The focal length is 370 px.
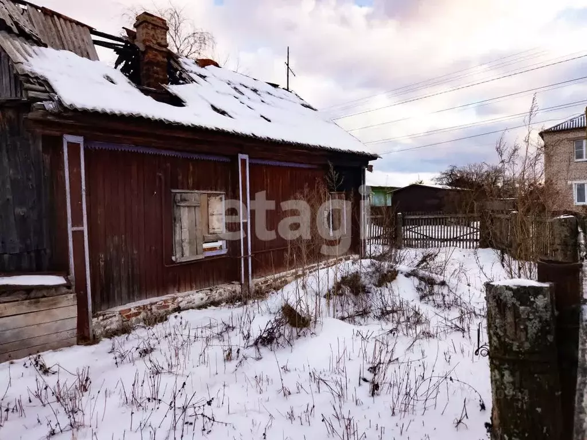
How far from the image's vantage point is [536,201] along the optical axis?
6059mm

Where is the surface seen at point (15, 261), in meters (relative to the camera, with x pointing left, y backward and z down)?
(3.57, -4.77, 0.53)

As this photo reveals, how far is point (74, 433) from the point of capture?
296 centimetres

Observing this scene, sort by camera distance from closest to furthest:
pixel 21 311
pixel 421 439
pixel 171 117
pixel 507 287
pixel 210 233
pixel 507 287 → pixel 421 439 → pixel 21 311 → pixel 171 117 → pixel 210 233

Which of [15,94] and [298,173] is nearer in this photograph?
[15,94]

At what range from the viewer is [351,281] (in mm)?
6465

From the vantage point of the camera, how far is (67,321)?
15.9 feet

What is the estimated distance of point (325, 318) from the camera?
5133 mm

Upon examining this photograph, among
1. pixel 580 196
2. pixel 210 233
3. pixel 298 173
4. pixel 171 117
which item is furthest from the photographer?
pixel 580 196

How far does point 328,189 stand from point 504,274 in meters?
4.33

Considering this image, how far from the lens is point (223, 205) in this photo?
7.01m

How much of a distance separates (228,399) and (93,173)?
371 centimetres

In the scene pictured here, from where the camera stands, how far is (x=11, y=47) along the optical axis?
484cm

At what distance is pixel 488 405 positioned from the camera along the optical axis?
10.0 ft

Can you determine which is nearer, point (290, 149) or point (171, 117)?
point (171, 117)

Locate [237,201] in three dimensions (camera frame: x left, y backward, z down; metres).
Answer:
(1.08, -7.12, -0.36)

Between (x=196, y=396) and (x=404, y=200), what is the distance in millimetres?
22571

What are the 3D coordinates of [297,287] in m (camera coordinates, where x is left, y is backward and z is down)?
(-0.06, -5.49, 1.00)

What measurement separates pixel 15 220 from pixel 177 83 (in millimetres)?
4124

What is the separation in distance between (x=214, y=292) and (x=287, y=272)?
1.77m

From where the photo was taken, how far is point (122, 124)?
209 inches

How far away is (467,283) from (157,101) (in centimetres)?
667
